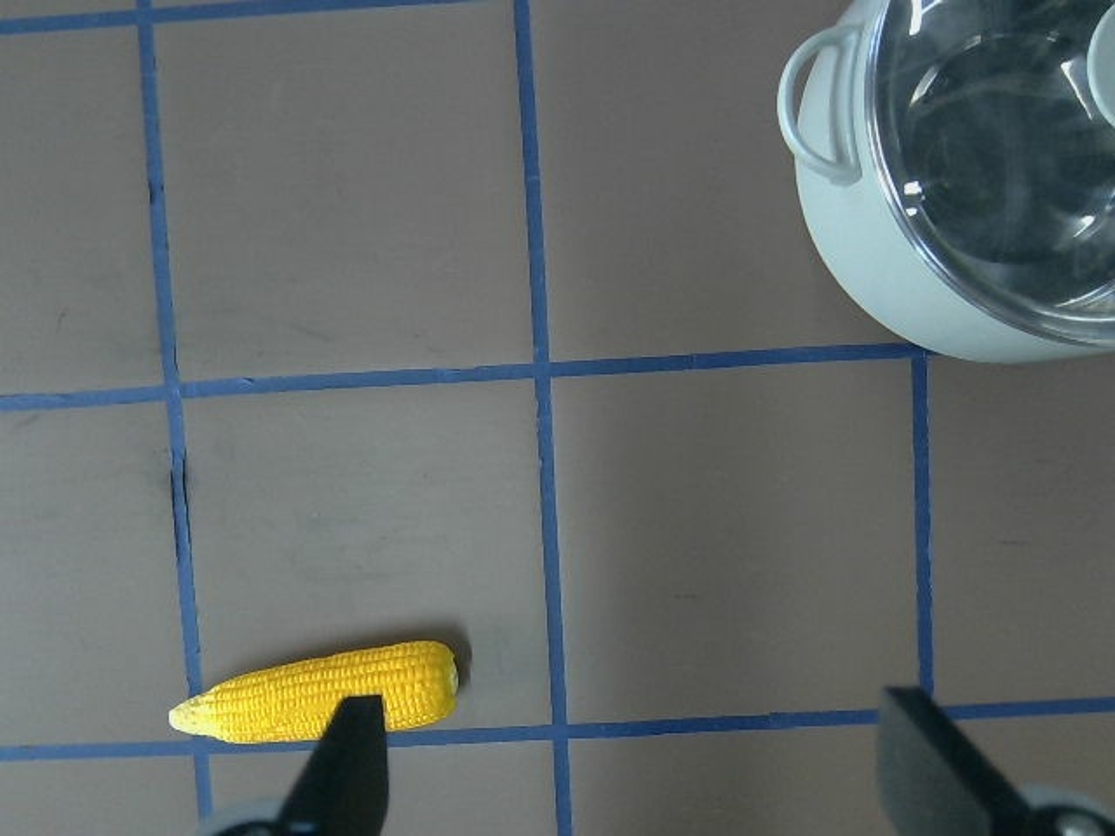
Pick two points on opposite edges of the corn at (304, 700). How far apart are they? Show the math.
Physical span ≈ 18.7 cm
Edges: (169, 721), (457, 678)
Span in pixels = √((457 − 169)² + (721 − 678)²) = 291 px
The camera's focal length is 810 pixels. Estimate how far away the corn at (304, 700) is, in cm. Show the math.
Distance = focal length × physical span / span in pixels = 810 × 18.7 / 291 = 52.1 cm
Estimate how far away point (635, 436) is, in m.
0.517
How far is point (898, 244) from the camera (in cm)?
38.3
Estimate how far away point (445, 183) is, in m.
0.511
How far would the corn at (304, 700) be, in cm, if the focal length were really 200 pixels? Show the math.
Distance = focal length × physical span / span in pixels = 200 × 18.7 / 291 = 12.9 cm
